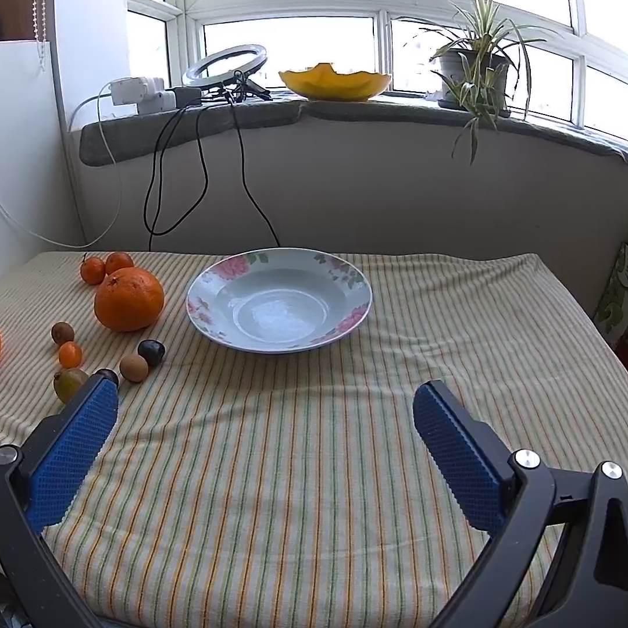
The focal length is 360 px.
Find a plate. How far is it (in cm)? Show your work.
Pixel: (203, 284)
Endpoints: (185, 301), (372, 301)
Span in pixels = 372 - 185 = 187 px
Physical span ~ 17.5 cm
Depth = focal length * physical span / span in pixels = 360 * 17.5 / 187 = 33.7 cm
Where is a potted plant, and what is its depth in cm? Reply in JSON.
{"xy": [473, 65], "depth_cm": 37.7}
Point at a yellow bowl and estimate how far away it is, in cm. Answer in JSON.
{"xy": [335, 81], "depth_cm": 47.8}
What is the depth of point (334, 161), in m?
0.543
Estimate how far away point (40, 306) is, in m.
0.402
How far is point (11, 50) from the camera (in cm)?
40.4
